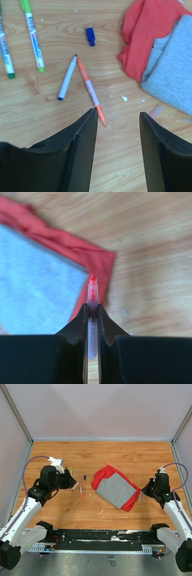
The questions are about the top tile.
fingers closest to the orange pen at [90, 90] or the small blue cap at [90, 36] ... The orange pen.
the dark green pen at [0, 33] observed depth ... 26.4cm.
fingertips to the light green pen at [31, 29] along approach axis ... 17.3cm.
